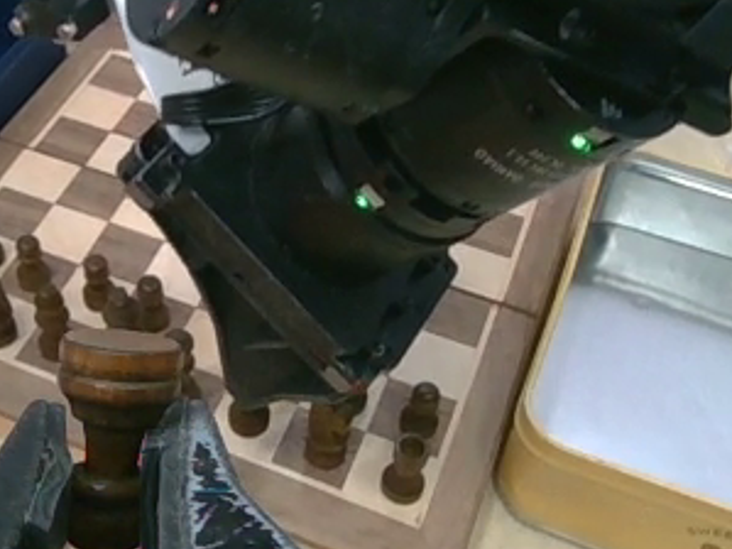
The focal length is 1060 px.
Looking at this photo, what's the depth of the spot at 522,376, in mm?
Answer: 477 mm.
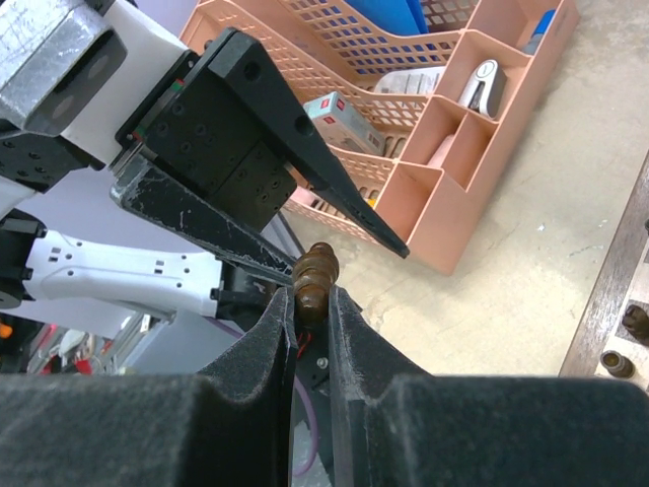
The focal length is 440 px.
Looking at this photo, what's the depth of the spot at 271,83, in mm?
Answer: 182 mm.
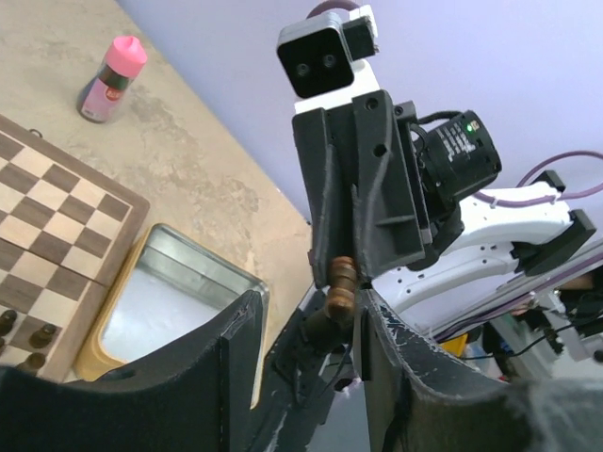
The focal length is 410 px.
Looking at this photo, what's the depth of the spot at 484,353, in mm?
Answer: 936 mm.
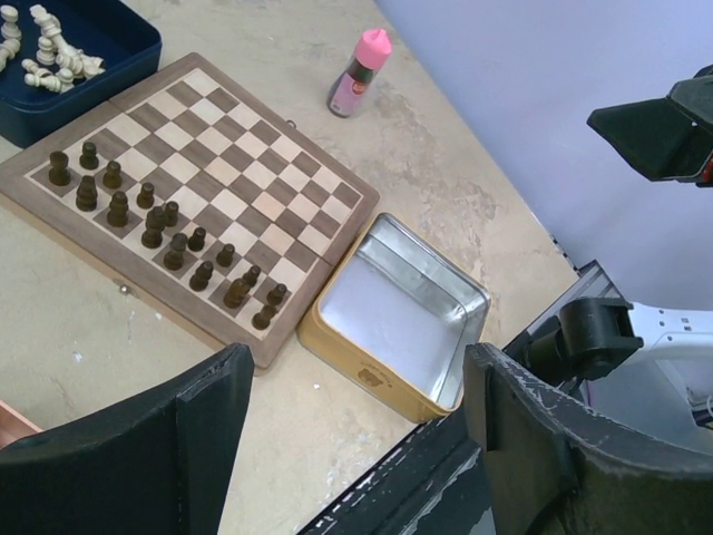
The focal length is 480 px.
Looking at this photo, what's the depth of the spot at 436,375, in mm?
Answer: 558 mm.
